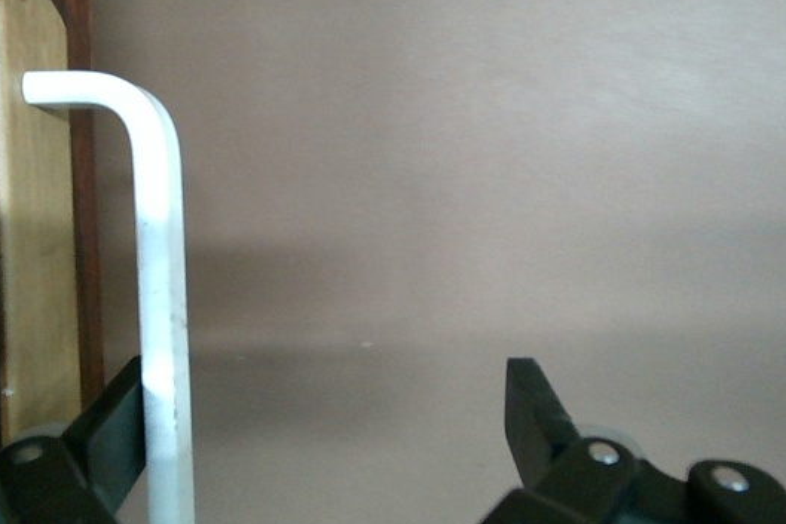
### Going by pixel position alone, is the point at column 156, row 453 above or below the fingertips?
Below.

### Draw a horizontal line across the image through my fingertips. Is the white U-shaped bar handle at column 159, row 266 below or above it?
Above.

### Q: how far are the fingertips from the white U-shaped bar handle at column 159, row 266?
About 6.7 cm.

